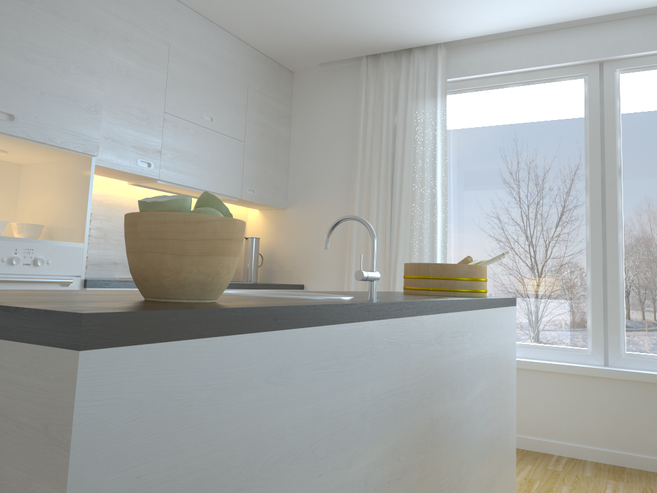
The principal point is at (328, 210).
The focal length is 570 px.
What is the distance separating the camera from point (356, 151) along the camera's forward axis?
4.30m

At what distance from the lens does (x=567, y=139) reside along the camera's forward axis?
3.73m

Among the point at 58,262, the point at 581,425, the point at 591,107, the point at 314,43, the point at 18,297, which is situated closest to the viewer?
the point at 18,297

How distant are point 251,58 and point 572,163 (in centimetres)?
238

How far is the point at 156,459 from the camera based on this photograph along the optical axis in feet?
2.29

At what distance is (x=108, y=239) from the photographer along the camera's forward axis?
11.6 ft

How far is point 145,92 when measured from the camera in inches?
131

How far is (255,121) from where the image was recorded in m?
4.28

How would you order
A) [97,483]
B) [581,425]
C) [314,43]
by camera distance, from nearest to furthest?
[97,483]
[581,425]
[314,43]

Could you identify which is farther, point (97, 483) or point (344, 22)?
point (344, 22)

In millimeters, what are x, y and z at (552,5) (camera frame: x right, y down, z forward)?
(1361, -1244, 3446)

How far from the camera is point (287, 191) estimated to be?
4.63m

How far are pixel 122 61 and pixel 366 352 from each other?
2.58m

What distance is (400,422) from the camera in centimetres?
139

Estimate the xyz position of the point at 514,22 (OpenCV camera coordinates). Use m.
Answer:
(1.21, -1.22, 3.68)

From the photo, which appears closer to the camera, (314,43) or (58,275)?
(58,275)

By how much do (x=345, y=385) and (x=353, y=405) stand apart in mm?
61

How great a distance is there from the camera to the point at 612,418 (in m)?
3.33

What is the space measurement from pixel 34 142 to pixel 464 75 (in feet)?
9.21

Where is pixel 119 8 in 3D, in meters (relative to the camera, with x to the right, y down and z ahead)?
(-1.17, -1.13, 3.17)

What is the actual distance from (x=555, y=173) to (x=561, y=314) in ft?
3.01

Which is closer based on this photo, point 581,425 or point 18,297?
point 18,297

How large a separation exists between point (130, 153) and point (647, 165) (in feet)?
10.1
